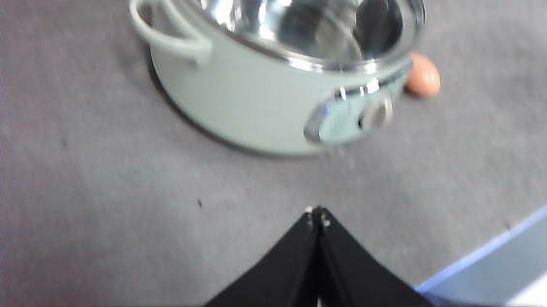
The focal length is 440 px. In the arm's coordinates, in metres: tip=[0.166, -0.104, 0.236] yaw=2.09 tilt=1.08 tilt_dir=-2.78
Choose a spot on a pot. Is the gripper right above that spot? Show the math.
Pot: pixel (252, 85)
Going straight down, the gripper lands: below the image
Gap right in the image: about -0.015 m
Gap up in the image: about 0.182 m
Image right, in the arm's axes = (cos(yaw), sin(yaw)) = (cos(2.09), sin(2.09)) = (-0.496, 0.868)
Image up, in the arm's axes = (-sin(yaw), cos(yaw)) = (-0.868, -0.496)
Move = gap right * image right + gap up * image up = -0.015 * (-0.496, 0.868) + 0.182 * (-0.868, -0.496) = (-0.151, -0.103) m
Target = tip + move = (0.166, -0.104) + (-0.151, -0.103) = (0.015, -0.207) m
Length of the move = sqrt((-0.151)^2 + (-0.103)^2) = 0.183 m
Lined up (within 0.02 m)? 0.183 >= 0.02, so no
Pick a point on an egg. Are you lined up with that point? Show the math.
Egg: pixel (422, 76)
Going straight down, the gripper lands: below the image
Gap right in the image: about 0.198 m
Gap up in the image: about 0.344 m
Image right, in the arm's axes = (cos(yaw), sin(yaw)) = (cos(2.09), sin(2.09)) = (-0.496, 0.868)
Image up, in the arm's axes = (-sin(yaw), cos(yaw)) = (-0.868, -0.496)
Move = gap right * image right + gap up * image up = 0.198 * (-0.496, 0.868) + 0.344 * (-0.868, -0.496) = (-0.397, 0.001) m
Target = tip + move = (0.166, -0.104) + (-0.397, 0.001) = (-0.231, -0.103) m
Length of the move = sqrt((-0.397)^2 + 0.001^2) = 0.397 m
Lined up (within 0.02 m)? 0.397 >= 0.02, so no
